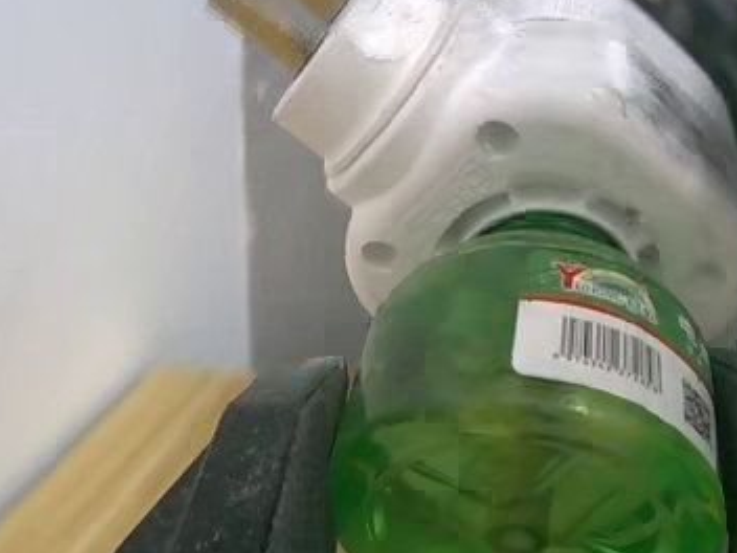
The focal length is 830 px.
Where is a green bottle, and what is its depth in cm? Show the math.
Pixel: (526, 478)
Edge pixels: (338, 442), (711, 406)
Size in the image = √((711 - 338)² + (442 - 406)²) = 375 px
Actual size ≈ 3.8 cm
Depth = focal length × actual size / size in the image = 830 × 3.8 / 375 = 8.4 cm
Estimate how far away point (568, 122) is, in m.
0.104
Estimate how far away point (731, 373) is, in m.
0.089
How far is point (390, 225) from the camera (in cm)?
11.4
